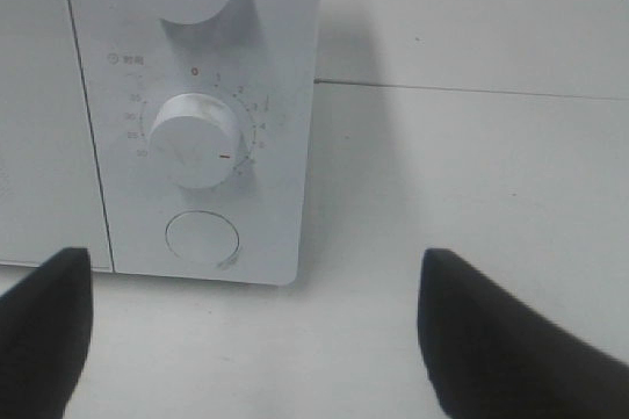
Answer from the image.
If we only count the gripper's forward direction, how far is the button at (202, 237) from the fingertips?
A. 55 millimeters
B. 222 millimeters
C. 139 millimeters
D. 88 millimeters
C
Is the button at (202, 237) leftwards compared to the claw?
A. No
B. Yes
B
